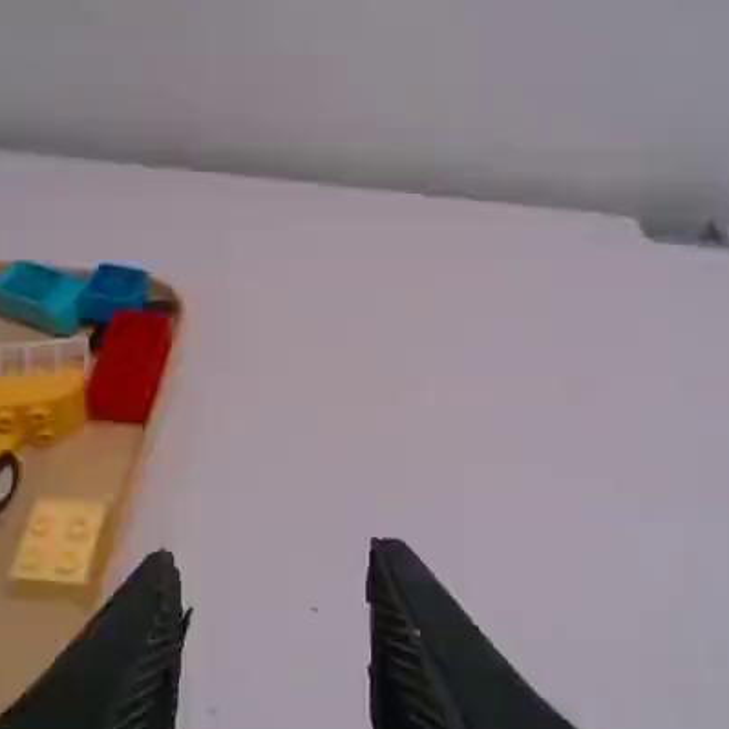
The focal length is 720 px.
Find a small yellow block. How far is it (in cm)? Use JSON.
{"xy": [61, 543], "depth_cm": 30.8}
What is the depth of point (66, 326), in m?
0.42
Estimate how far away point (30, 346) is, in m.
0.40
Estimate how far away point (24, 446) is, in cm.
36.3
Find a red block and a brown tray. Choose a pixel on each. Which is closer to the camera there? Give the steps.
Red block: pixel (128, 366), depth ≈ 38.2 cm
Brown tray: pixel (6, 656), depth ≈ 28.9 cm
Depths: 28.9 < 38.2
Answer: brown tray
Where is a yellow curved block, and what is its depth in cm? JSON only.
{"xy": [24, 402], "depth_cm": 34.8}
